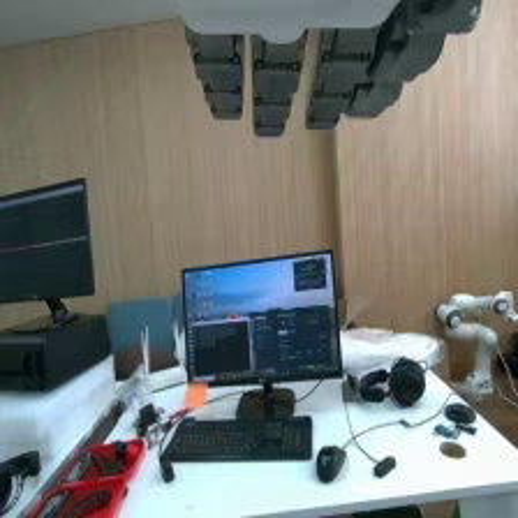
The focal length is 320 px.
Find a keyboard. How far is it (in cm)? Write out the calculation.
Position in the image: (230, 440)
Edges: (171, 441), (310, 438)
Size in pixels = sqrt((310 - 171)^2 + (441 - 438)^2) = 139 px
Real size ≈ 42.9 cm
Distance = focal length * real size / size in pixels = 320 * 42.9 / 139 = 98.8 cm
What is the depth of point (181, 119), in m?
2.728
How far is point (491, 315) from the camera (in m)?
2.723
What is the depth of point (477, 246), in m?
2.674
